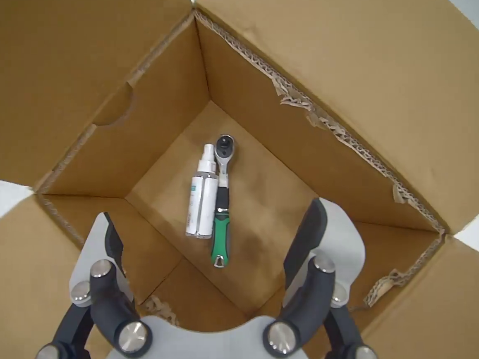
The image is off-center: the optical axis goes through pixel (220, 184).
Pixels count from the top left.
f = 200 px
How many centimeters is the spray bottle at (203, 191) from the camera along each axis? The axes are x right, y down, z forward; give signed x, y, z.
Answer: -2.4, 0.3, 28.6
